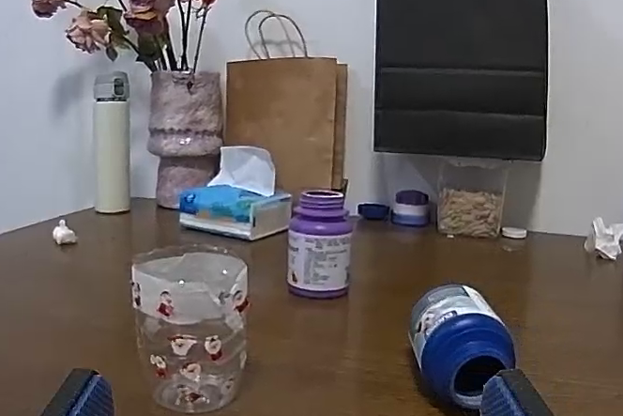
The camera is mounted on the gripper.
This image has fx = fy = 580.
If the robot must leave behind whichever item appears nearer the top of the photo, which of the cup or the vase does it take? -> the cup
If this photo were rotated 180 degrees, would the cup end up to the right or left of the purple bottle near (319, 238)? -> right
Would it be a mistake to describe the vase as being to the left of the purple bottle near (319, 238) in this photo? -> no
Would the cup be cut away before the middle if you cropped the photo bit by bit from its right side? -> no
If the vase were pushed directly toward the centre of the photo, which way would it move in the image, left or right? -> right
